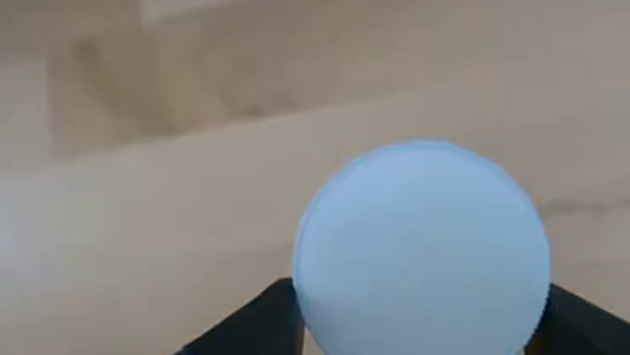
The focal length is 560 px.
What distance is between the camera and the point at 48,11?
0.25m

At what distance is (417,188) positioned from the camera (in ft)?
0.31

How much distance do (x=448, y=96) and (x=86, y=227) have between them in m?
0.15

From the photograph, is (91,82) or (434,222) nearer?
(434,222)

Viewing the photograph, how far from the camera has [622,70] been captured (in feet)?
0.52

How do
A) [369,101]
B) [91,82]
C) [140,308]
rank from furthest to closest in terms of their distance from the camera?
[91,82] > [140,308] > [369,101]

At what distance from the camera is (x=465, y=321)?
0.09 m

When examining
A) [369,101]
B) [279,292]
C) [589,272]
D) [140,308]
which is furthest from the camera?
[140,308]

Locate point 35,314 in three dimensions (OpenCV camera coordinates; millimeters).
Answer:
(-114, 57, 236)

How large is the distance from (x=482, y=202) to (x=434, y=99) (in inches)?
3.71

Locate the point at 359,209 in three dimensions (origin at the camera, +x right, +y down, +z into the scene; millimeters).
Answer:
(8, 6, 96)

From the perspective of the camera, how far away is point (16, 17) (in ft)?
0.84

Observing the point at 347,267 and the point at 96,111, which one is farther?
the point at 96,111

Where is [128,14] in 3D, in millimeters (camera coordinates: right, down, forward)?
(-74, -65, 233)

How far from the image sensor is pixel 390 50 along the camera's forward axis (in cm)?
18.9

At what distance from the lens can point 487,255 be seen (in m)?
0.09

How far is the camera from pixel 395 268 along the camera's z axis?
0.306 ft

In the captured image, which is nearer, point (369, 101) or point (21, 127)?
point (369, 101)

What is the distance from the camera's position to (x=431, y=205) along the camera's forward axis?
0.09m

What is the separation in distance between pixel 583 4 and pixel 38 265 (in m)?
0.23

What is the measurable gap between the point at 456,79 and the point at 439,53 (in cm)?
1.1

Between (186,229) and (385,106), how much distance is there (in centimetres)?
8.7
